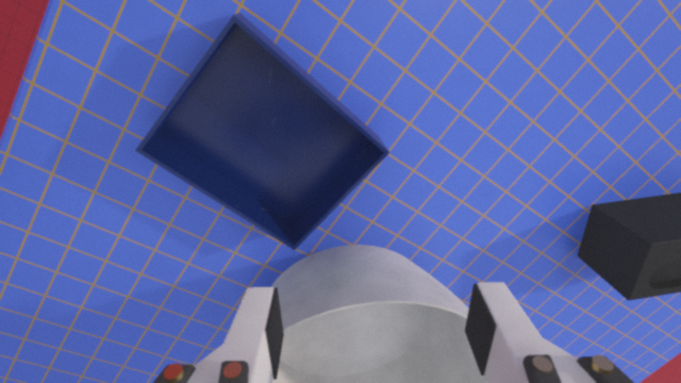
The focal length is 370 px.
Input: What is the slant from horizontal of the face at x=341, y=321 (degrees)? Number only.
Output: 0
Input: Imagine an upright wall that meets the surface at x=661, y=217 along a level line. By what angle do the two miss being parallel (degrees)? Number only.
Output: 0
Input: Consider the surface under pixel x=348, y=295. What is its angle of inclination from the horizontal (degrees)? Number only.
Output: 82
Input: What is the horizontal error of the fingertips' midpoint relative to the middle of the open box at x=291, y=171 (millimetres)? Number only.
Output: 51
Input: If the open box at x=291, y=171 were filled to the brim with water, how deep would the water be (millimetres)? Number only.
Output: 22
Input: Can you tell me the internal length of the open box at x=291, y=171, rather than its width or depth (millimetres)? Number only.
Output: 82
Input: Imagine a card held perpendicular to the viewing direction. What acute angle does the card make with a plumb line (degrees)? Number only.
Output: 61
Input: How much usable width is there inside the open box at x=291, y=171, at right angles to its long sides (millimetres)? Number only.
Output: 66
